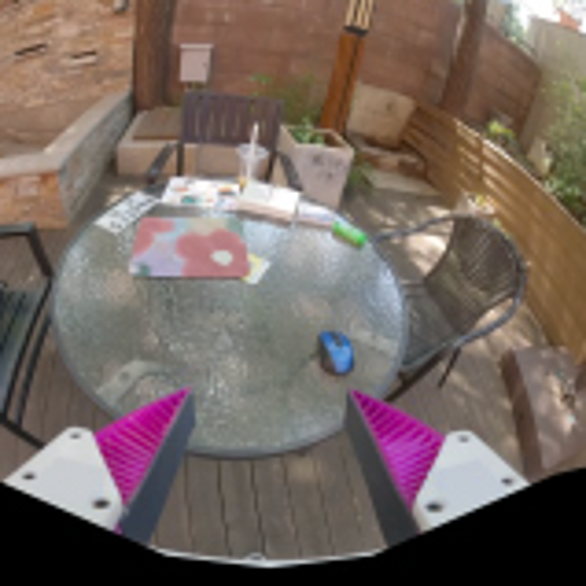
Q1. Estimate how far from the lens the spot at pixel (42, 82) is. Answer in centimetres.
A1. 204.8 cm

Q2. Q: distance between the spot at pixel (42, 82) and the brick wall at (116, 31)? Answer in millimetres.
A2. 1031 mm

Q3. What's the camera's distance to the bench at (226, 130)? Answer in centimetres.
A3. 138.0 cm

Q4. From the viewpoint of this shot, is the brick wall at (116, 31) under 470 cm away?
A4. yes

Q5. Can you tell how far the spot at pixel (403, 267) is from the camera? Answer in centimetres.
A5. 205.5 cm

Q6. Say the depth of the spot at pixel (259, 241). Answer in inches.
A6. 29.5 in

